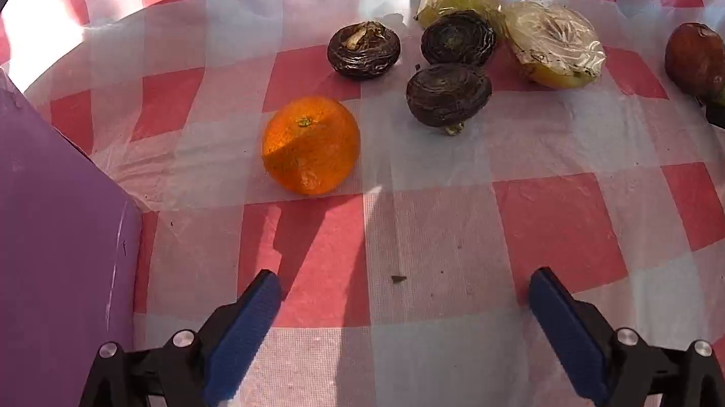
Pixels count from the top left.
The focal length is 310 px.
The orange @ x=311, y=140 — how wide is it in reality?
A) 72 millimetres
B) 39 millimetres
B)
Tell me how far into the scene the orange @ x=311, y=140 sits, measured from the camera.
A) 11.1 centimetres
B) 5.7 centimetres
A)
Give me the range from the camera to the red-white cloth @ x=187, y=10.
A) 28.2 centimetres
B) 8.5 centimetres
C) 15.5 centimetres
C)
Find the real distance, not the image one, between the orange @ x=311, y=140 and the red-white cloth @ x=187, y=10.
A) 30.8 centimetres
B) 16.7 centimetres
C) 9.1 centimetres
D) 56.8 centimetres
B)
